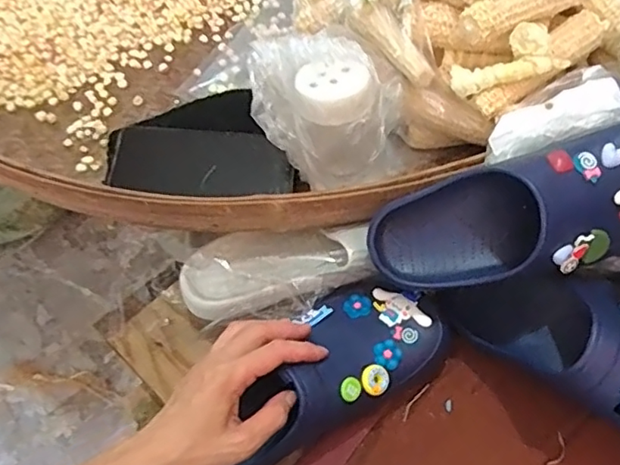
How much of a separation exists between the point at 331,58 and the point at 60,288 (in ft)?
3.69

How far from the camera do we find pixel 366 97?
48.0cm

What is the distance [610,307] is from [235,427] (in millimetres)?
297

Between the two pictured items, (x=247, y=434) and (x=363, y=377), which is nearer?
(x=247, y=434)

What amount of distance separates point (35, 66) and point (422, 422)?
593mm

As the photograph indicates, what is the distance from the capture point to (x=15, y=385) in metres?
1.33

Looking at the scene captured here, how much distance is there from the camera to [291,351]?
436 mm

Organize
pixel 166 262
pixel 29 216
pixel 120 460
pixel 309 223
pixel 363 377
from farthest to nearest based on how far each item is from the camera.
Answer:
pixel 29 216 → pixel 166 262 → pixel 309 223 → pixel 363 377 → pixel 120 460

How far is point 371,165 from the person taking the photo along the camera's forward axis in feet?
1.75

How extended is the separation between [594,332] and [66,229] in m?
1.34

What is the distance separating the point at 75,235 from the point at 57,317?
0.22 metres

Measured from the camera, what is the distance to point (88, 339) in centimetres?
133.5

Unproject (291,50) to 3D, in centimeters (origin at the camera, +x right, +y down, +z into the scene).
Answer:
(-1.2, -15.5, 49.7)

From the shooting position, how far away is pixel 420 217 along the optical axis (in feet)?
1.58

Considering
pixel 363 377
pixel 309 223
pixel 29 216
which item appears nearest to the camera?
pixel 363 377

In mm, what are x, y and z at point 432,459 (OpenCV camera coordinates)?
(115, 209, 509)

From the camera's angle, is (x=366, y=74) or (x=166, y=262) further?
(x=166, y=262)

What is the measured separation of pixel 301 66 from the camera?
1.634 feet

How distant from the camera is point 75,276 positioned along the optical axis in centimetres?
141.1

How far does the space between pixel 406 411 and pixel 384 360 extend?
0.267 feet

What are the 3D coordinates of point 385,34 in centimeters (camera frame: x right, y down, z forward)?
(7.4, -18.5, 53.2)

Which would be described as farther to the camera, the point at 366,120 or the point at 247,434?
the point at 366,120

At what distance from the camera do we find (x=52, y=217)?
4.804 feet
